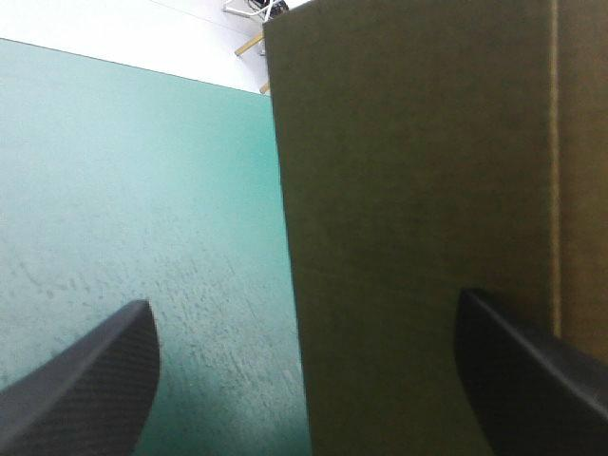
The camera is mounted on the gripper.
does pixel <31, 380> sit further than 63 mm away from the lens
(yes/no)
Yes.
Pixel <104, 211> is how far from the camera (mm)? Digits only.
427
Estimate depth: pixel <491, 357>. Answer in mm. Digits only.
99
